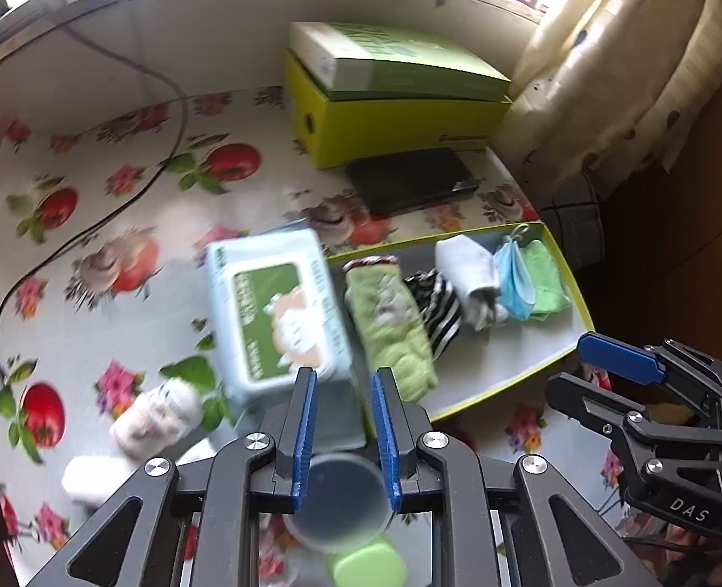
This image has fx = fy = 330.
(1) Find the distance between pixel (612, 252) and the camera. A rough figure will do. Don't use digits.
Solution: Seventy-one centimetres.
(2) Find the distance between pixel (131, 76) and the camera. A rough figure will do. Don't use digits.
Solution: Twenty-nine centimetres.
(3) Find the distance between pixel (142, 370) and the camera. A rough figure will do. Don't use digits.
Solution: Twenty-four centimetres.
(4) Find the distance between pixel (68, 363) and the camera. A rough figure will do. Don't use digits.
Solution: Twenty-two centimetres.
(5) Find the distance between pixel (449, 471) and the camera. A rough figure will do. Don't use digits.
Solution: Seven centimetres.
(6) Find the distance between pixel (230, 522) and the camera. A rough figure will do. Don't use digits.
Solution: Five centimetres.
